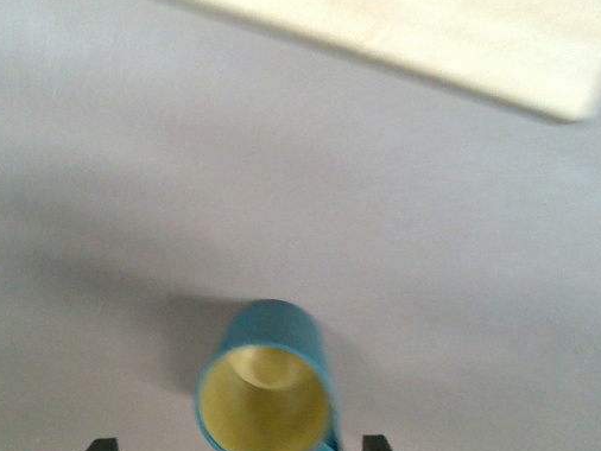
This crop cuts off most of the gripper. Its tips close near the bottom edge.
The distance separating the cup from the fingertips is 189 millimeters.
